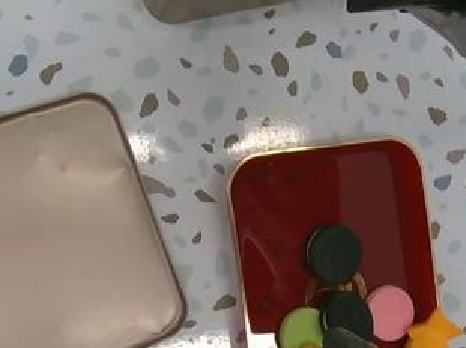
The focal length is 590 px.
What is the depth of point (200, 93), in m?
0.440
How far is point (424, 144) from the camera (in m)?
0.491
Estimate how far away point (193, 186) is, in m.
0.439
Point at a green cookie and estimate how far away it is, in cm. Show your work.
Location: (301, 329)
Edge pixels: (278, 333), (319, 324)
Span in the image = sqrt((319 - 278)^2 + (333 - 324)^2) = 42 px
True span ≈ 3.3 cm
Distance from the camera = focal length * true span / span in the image = 590 * 3.3 / 42 = 46.4 cm
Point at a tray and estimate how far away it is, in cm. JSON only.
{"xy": [364, 185], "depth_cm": 47.3}
